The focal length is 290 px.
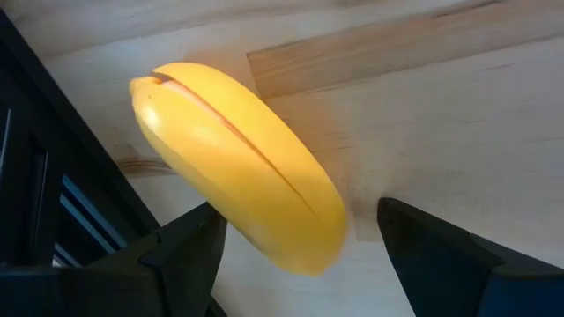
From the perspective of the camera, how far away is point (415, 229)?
85mm

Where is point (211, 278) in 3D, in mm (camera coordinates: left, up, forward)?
(23, -37, 89)

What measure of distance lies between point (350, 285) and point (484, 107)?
0.352 ft

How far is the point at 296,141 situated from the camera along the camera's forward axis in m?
0.079

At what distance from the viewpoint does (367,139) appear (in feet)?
0.309

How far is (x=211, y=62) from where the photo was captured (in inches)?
3.59

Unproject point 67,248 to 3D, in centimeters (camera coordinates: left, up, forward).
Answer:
(10.8, -4.4, 14.1)

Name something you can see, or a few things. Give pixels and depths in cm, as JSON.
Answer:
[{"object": "banana", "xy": [241, 167], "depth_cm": 7.3}]

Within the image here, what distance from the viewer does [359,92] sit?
3.36 inches

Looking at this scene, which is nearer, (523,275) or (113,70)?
(523,275)

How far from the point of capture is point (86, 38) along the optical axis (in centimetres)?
9.7

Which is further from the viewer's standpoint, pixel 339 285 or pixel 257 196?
pixel 339 285

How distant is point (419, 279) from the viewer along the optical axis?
84 millimetres

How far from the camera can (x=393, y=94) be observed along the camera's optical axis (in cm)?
8.3

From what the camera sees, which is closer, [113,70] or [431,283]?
[431,283]

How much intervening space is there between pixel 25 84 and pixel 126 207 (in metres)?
0.066

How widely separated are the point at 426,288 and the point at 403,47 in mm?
67
